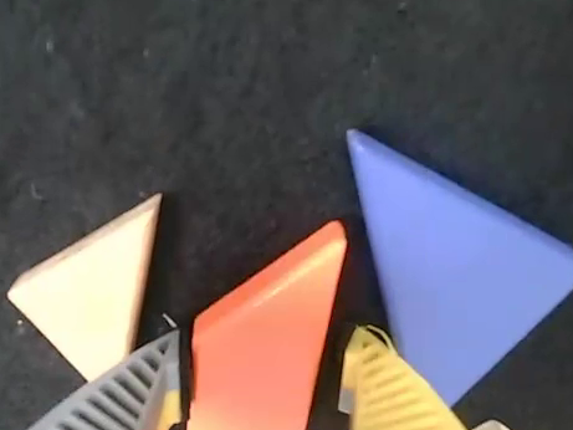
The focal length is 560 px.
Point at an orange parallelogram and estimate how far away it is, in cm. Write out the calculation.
Pixel: (261, 357)
Edge pixels: (192, 344), (317, 372)
Size in the image = √((317 - 192)² + (372 - 344)²) = 128 px
Real size ≈ 2.4 cm
Depth = focal length · real size / size in the image = 560 · 2.4 / 128 = 10.5 cm
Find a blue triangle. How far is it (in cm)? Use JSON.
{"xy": [446, 276], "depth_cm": 9.6}
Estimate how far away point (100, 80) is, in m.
0.09
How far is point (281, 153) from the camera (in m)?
0.09
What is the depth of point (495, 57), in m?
0.08
